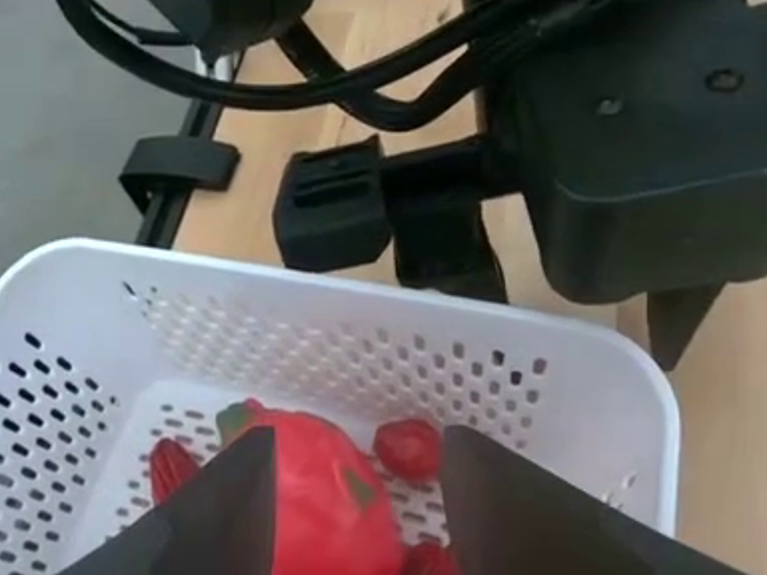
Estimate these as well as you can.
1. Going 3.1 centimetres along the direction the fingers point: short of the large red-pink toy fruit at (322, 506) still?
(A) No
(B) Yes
(B) Yes
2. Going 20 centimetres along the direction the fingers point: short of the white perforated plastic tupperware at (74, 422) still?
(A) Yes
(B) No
(B) No
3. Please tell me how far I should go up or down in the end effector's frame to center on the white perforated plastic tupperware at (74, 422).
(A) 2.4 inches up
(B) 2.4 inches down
(B) 2.4 inches down
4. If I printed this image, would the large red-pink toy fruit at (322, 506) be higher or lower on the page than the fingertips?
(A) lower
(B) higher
(A) lower
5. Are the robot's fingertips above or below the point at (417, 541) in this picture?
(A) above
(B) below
(A) above
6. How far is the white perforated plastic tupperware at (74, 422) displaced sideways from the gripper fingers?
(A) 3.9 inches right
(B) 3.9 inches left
(B) 3.9 inches left
